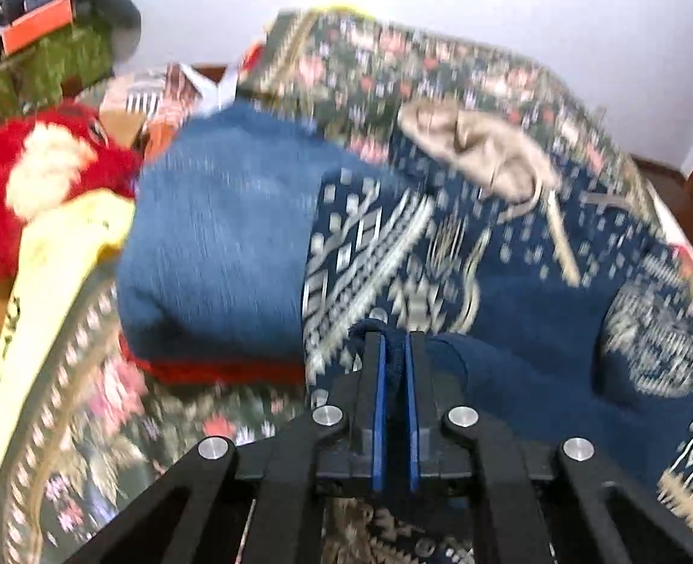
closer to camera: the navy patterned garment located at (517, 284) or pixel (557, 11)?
navy patterned garment located at (517, 284)
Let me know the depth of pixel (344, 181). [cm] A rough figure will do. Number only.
25
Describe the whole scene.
A black two-fingered gripper is pinching a fold of dark navy patterned fabric on a surface covered with a floral cloth. A folded blue denim-like item sits to the left, with red and yellow items near the left edge. A pale wall is visible in the background.
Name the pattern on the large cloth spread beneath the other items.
Pink and cream flowers on dark green
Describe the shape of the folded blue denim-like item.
It is a thick, roughly rectangular bundle with rounded edges.
